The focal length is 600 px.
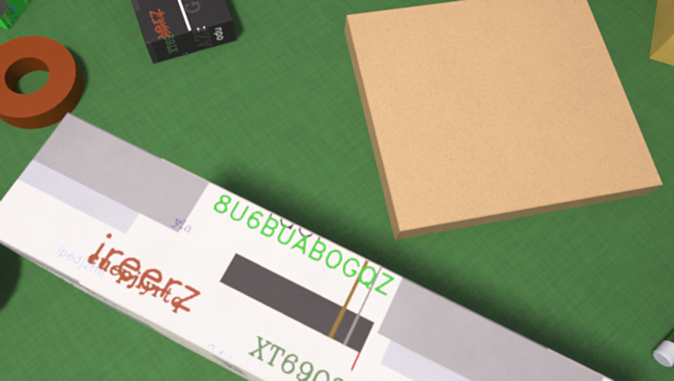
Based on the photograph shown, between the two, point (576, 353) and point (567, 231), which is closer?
point (576, 353)

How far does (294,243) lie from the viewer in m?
0.23

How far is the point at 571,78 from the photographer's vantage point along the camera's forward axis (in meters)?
0.47

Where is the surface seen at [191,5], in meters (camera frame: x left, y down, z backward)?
(0.113, -0.144, -0.465)

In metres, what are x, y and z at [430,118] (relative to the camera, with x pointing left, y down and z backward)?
(-0.070, -0.054, -0.450)

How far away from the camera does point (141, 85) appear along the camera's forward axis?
0.47 meters

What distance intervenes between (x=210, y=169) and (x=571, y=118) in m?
0.28

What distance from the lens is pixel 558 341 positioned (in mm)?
422

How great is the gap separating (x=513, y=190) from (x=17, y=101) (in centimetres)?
36.8

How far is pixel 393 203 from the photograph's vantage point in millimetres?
425

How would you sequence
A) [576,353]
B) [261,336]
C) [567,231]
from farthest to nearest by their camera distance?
[567,231]
[576,353]
[261,336]

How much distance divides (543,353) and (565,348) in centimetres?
22.1

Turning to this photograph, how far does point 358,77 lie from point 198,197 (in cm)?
26.4

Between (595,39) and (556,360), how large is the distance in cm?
34.9

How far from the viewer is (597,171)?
44.4 cm

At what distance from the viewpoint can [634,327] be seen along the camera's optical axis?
42.9cm

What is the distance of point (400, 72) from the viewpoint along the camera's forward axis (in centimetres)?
46.3

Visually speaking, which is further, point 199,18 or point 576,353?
point 199,18

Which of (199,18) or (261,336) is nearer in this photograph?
(261,336)

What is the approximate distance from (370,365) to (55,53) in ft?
1.21

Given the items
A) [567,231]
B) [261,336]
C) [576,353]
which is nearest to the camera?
[261,336]

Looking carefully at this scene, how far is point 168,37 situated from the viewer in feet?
1.49

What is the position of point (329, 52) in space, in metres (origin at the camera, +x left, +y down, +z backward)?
(0.006, -0.114, -0.492)
